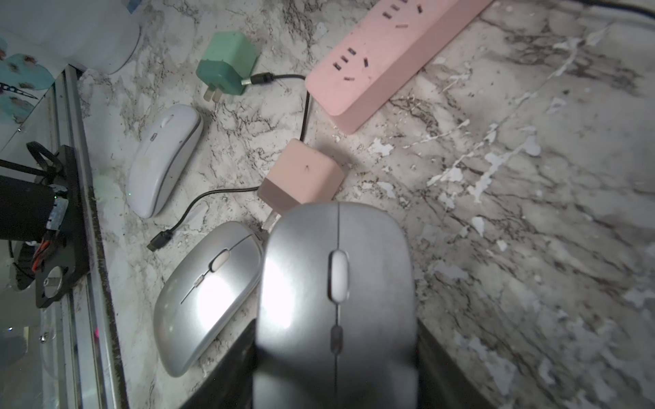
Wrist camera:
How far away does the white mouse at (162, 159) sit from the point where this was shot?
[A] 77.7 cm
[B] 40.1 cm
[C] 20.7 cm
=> C
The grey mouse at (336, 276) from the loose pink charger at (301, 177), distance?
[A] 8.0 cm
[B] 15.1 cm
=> A
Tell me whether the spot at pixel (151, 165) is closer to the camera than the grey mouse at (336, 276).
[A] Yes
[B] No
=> B
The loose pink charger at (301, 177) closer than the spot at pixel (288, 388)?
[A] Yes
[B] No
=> B
